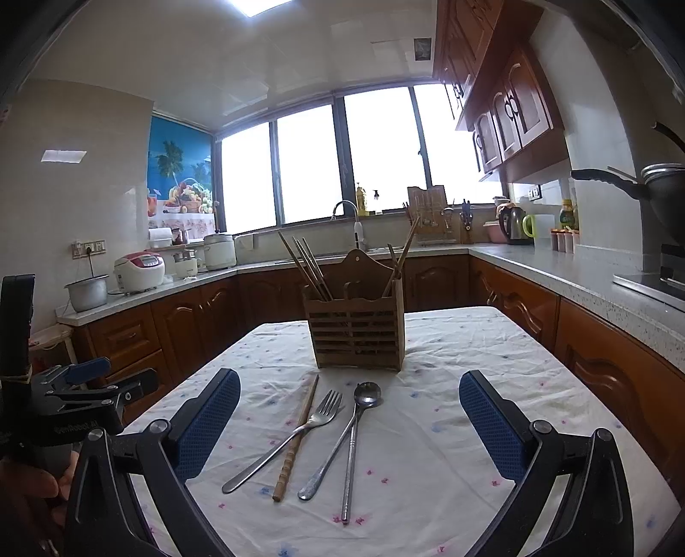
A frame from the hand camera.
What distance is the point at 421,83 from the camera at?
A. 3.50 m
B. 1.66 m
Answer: B.
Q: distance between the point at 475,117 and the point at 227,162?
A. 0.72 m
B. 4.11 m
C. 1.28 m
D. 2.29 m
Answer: D.
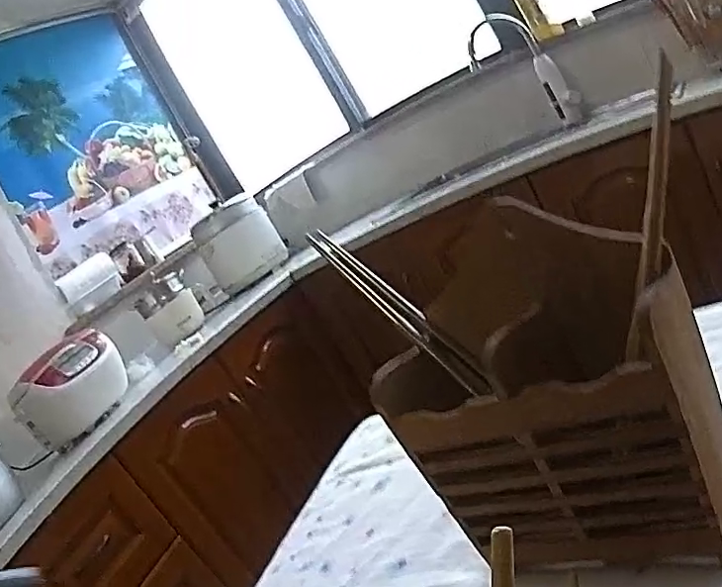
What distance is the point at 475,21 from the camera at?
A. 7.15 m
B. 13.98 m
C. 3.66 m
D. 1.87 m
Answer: D.
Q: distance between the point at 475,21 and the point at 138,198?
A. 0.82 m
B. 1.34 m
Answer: B.
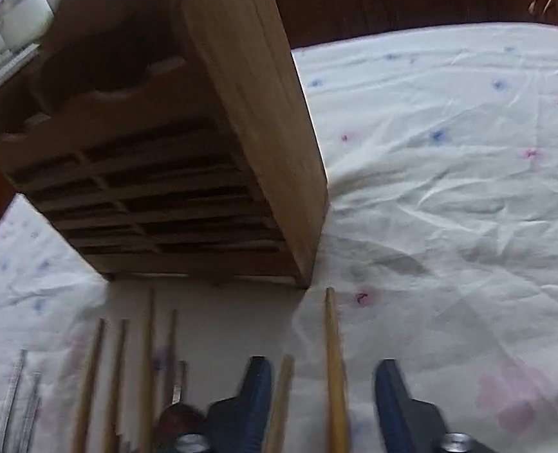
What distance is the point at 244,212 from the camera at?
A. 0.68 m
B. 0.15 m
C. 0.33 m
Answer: B.
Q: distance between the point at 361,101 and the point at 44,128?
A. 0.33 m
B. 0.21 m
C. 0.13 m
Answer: B.
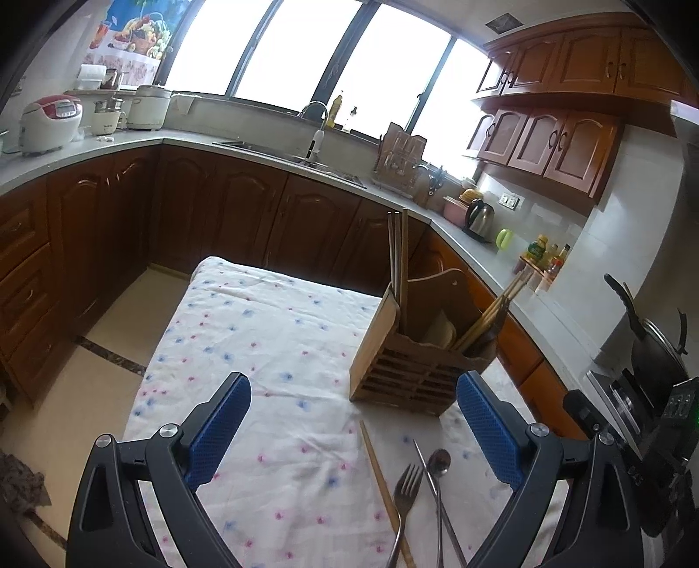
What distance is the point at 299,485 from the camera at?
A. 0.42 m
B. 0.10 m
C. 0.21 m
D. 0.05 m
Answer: C.
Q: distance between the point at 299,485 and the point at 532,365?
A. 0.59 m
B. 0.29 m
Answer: A.
